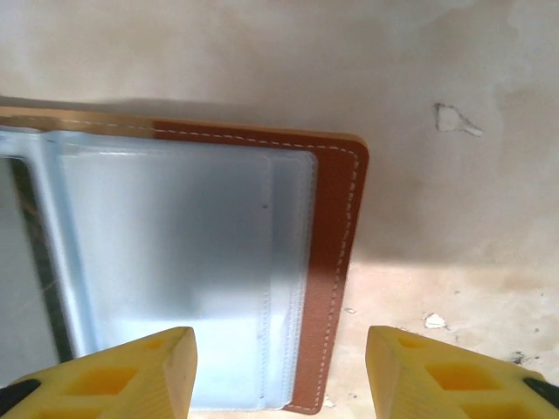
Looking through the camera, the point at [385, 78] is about 3.6 in away.
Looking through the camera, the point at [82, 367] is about 2.7 in away.
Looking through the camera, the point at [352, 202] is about 3.8 in away.
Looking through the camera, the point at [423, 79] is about 3.6 in away.
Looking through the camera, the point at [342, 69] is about 3.6 in away.
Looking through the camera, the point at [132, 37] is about 3.4 in away.
